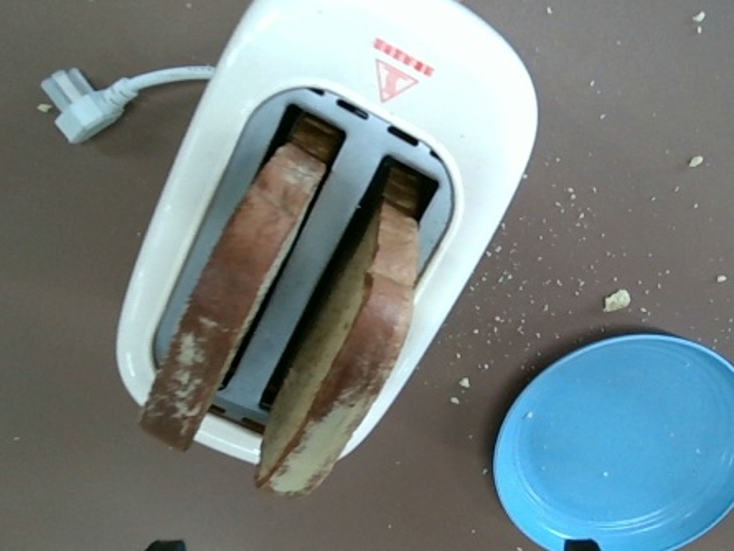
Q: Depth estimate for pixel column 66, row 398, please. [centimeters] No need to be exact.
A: 48 cm
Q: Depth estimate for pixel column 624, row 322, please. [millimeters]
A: 440 mm
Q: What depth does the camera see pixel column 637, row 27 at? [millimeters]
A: 381 mm
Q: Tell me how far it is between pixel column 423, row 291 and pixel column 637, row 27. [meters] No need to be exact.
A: 0.24 m
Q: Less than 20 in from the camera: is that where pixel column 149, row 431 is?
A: yep
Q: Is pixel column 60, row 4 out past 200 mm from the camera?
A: yep
